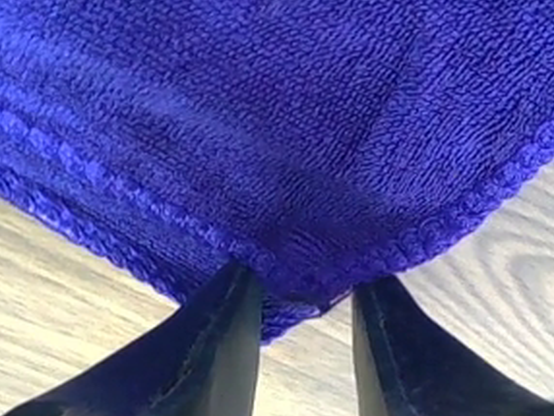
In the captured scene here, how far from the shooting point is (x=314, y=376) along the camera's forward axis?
18.0 cm

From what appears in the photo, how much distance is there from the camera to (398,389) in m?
0.082

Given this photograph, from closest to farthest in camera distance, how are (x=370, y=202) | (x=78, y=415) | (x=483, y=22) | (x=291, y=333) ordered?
(x=78, y=415)
(x=483, y=22)
(x=370, y=202)
(x=291, y=333)

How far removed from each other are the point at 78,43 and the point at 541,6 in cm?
6.4

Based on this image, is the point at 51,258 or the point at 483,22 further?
the point at 51,258

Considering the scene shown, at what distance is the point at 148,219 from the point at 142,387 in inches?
2.10

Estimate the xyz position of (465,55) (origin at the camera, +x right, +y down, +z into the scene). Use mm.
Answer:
(27, -22, 107)

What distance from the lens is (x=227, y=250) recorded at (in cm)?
13.9

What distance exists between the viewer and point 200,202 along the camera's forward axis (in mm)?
132

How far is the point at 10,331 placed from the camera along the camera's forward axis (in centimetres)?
16.6

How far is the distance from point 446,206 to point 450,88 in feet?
0.082

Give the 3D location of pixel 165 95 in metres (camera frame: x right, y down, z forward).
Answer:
(-0.017, -0.017, 0.116)

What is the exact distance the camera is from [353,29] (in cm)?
10.5

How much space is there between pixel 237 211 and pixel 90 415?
2.45 inches

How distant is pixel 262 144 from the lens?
12.2 cm

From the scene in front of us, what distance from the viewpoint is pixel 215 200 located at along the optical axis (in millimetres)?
132

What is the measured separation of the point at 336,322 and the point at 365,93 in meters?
0.064

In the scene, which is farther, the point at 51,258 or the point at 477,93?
the point at 51,258

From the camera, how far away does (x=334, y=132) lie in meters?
0.119

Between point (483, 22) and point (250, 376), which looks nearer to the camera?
point (483, 22)

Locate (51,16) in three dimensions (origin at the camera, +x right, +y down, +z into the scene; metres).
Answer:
(-0.031, -0.026, 0.105)

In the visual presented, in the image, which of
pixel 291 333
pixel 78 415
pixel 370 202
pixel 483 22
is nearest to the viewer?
pixel 78 415
